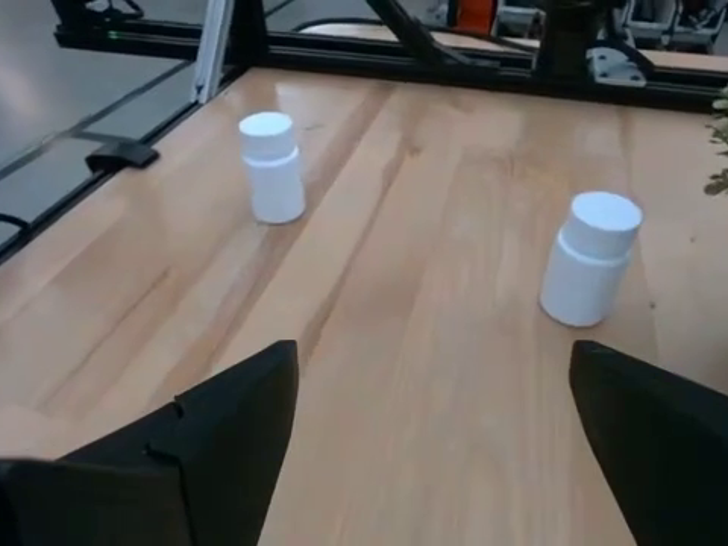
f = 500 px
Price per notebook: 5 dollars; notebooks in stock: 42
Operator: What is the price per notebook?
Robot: Each notebook costs 5 dollars.
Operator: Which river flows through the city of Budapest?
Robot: The Danube
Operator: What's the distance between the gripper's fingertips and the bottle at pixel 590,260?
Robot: Close to 17.7 centimeters.
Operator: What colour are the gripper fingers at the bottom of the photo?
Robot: The gripper fingers are black.
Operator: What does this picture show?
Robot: Two small capped bottles stand on a wooden tabletop, with dark gripper fingers in the foreground and a black frame along the table's edges.
